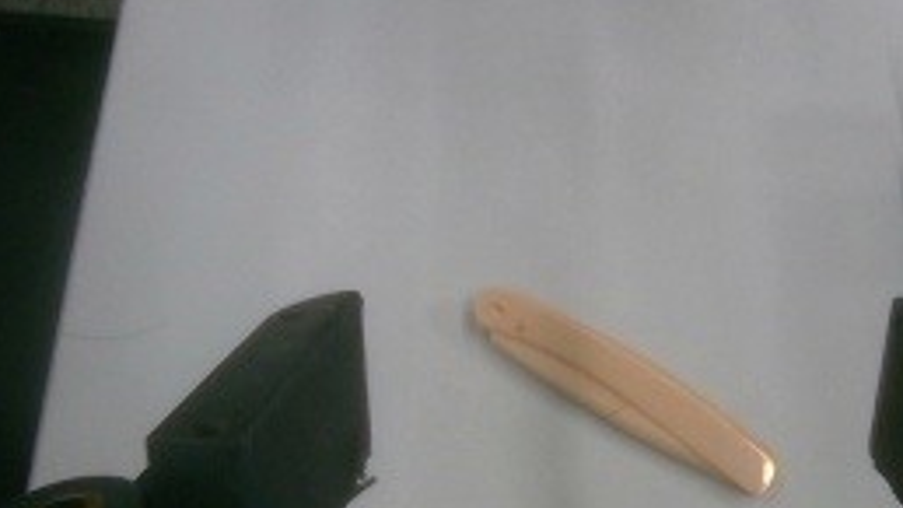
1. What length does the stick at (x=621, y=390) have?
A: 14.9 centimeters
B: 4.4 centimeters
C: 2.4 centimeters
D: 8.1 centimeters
D
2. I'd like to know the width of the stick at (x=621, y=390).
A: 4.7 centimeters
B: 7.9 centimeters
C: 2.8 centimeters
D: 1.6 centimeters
D
